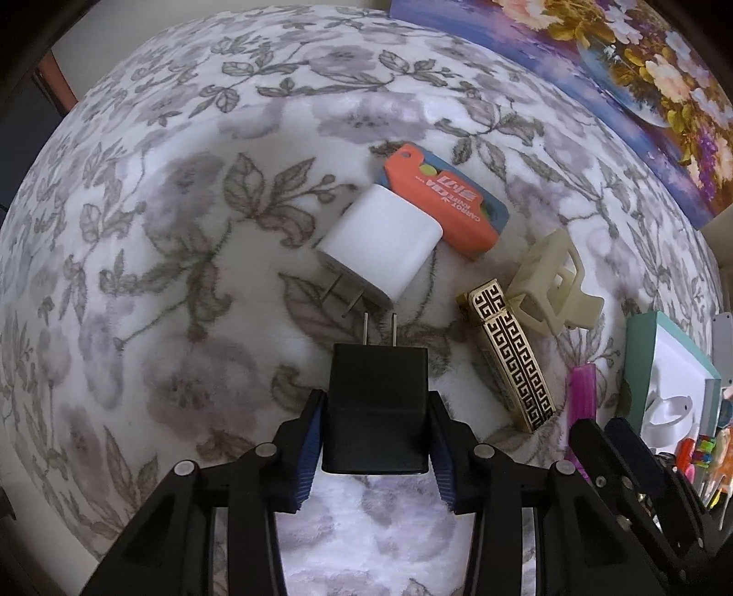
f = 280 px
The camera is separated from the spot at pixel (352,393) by 10.3 centimeters.
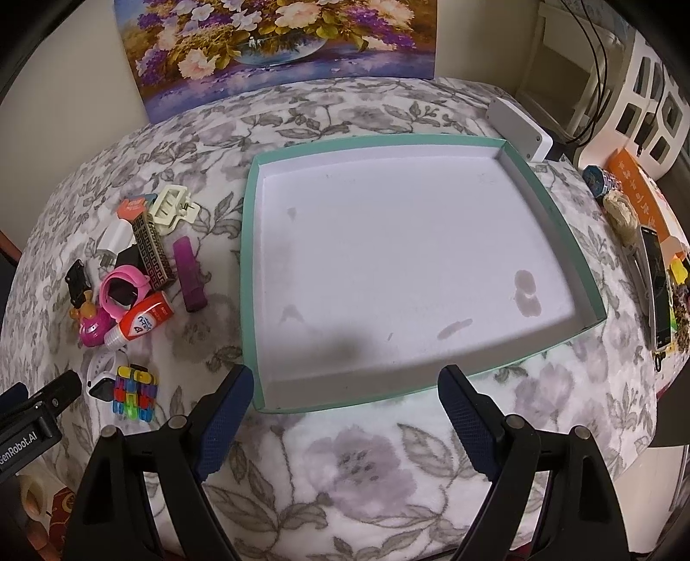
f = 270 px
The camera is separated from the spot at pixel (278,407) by 16.5 centimeters.
